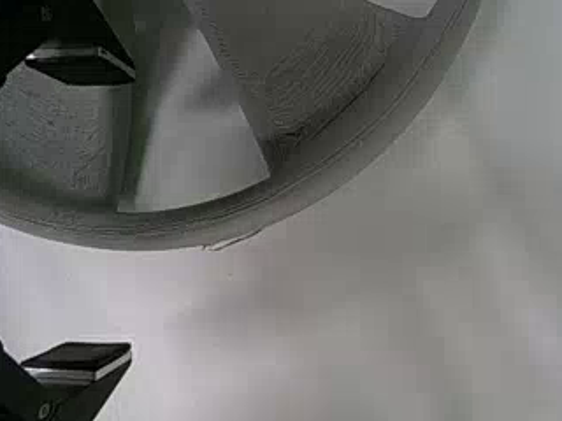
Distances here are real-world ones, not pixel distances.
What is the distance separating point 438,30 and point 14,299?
24.2 centimetres

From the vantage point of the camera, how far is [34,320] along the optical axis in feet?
0.692

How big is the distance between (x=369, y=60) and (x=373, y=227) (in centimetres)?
7.4

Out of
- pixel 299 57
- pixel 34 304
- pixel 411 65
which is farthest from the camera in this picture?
pixel 34 304

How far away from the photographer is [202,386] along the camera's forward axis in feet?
0.628

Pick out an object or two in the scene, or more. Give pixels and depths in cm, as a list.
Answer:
- wheel [334,165]: 13.9 cm

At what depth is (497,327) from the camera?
6.49 inches

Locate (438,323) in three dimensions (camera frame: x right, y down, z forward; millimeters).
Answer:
(73, 53, 170)

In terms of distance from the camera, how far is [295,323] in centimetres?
18.3

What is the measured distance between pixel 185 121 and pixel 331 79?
7.6 cm

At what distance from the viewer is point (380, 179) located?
0.177 metres

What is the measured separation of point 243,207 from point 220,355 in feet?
0.292

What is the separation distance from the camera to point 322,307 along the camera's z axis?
0.593 feet

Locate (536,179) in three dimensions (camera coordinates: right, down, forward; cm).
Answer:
(11.7, -1.4, 16.4)

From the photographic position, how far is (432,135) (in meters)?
0.173

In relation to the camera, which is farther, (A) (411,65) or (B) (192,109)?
(B) (192,109)

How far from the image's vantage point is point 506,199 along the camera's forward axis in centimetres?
16.6

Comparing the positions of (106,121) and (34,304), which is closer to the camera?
(106,121)
